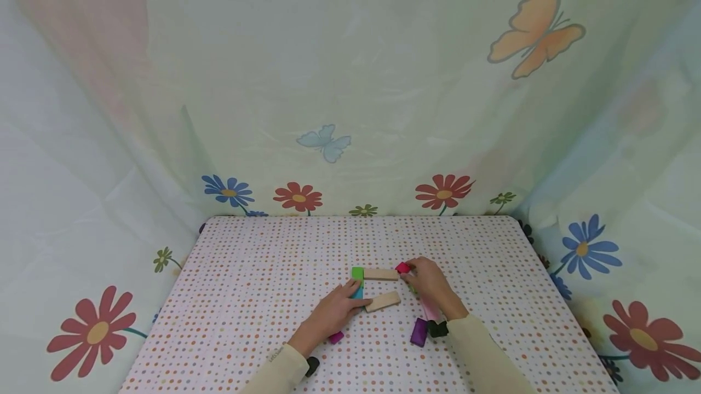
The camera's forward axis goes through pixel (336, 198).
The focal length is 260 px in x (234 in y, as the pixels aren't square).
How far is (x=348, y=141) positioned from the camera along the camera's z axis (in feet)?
1.993

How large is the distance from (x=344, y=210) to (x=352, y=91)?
43.4 centimetres

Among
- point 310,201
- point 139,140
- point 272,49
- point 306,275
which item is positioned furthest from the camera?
point 310,201

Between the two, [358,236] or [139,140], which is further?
[358,236]

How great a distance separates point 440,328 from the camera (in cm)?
54.4

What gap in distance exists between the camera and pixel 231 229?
2.826 feet

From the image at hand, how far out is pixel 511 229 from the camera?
0.794 metres

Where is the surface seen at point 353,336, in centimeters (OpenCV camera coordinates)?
(3.9, 35.4, 60.0)

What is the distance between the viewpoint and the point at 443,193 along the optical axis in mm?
734

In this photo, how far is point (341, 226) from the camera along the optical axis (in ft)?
2.771

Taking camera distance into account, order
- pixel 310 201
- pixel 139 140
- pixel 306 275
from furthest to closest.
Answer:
pixel 310 201 → pixel 306 275 → pixel 139 140

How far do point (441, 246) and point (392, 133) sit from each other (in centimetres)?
40.3

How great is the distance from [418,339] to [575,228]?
0.493 metres

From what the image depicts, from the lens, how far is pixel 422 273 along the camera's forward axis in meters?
0.603

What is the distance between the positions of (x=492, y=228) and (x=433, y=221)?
6.94 inches

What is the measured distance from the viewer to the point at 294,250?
2.585 feet

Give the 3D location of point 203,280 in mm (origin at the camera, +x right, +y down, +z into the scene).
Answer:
(-373, 258, 727)

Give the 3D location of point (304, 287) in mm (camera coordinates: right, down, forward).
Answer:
(-85, 266, 697)

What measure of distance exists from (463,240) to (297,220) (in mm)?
520

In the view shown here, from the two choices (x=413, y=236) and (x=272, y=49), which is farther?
(x=413, y=236)

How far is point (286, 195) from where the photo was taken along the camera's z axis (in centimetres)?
78.9

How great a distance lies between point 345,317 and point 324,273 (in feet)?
0.580

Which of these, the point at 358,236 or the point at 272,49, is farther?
the point at 358,236
